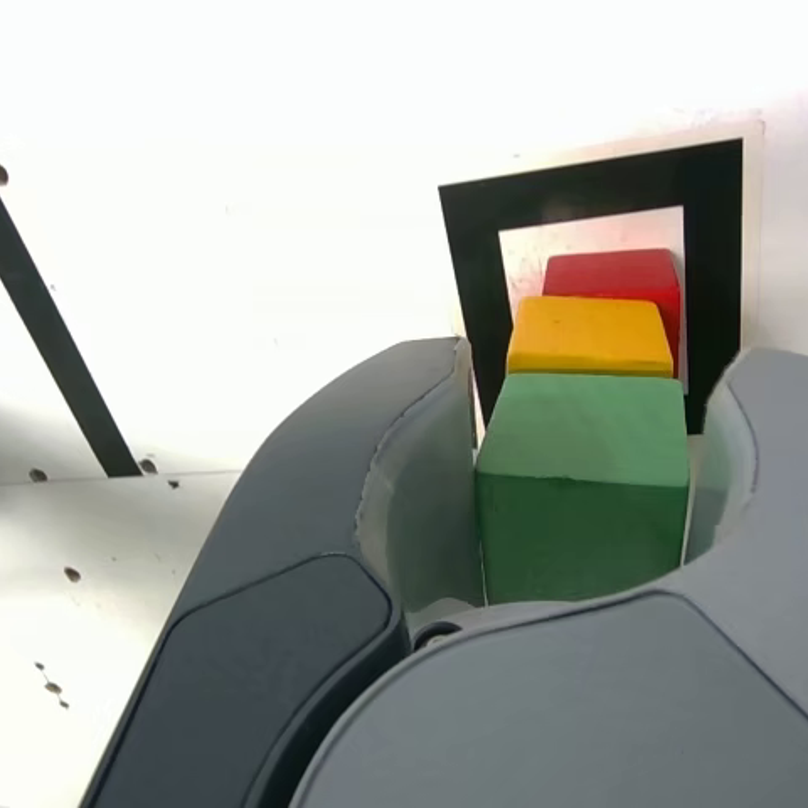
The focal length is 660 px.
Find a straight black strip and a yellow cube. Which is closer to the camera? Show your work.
Straight black strip: pixel (31, 303), depth: about 27.4 cm
Yellow cube: pixel (590, 337), depth: about 16.4 cm
Depths: 16.4 < 27.4
Answer: yellow cube
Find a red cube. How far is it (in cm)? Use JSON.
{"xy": [611, 273], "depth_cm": 20.5}
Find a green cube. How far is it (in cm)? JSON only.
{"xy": [583, 480], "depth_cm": 11.8}
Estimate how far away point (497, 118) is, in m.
0.210
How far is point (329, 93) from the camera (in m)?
0.214
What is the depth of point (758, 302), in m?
0.224
